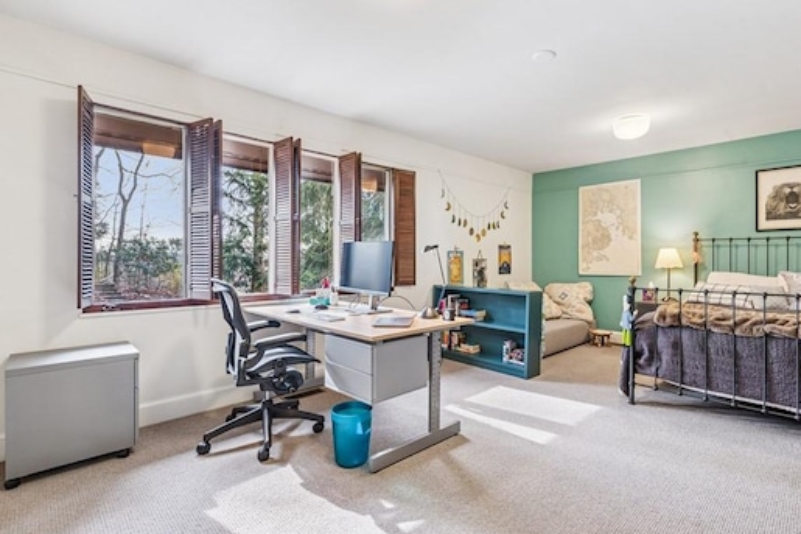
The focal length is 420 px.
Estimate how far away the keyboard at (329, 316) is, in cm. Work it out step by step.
Edges: (313, 314), (345, 318)
Real size ≈ 22.3 cm
Apparent size = √((345 − 313)² + (318 − 314)²) = 32 px
Depth = focal length × real size / apparent size = 420 × 22.3 / 32 = 292.7 cm
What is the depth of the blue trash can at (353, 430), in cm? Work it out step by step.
Edges: (351, 400), (351, 468)
Real size ≈ 37.4 cm
Apparent size = 468 − 400 = 68 px
Depth = focal length × real size / apparent size = 420 × 37.4 / 68 = 231.0 cm
